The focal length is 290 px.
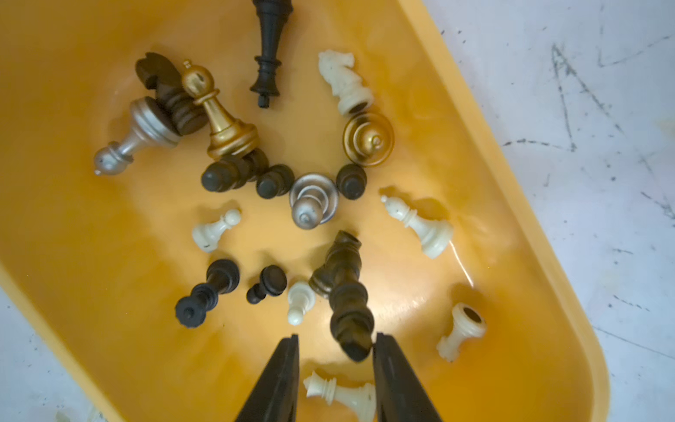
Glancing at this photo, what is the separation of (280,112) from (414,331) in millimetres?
135

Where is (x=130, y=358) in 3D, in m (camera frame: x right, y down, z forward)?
(-0.088, 0.058, 0.128)

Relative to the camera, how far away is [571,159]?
0.486 ft

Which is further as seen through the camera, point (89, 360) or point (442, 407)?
point (442, 407)

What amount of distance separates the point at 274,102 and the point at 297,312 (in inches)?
4.01

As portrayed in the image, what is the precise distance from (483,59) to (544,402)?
0.466 feet

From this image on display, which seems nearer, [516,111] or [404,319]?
[516,111]

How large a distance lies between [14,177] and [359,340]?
0.144m

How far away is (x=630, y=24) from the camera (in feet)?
0.435

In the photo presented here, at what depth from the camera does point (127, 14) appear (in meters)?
0.119

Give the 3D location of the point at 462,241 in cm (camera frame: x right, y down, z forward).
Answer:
(6.6, 1.4, 15.4)

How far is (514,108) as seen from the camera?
144 mm

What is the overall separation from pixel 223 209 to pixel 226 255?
0.024 meters

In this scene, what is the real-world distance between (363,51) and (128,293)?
152mm

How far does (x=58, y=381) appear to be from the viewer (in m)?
0.195

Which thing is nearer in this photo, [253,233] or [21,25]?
[21,25]

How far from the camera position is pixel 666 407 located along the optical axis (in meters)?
0.178

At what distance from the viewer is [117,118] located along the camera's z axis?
14.8 cm

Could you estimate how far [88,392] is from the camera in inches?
4.43

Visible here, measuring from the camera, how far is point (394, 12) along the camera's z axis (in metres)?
0.082

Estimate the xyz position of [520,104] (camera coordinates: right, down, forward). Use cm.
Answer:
(9.2, -5.1, 14.3)
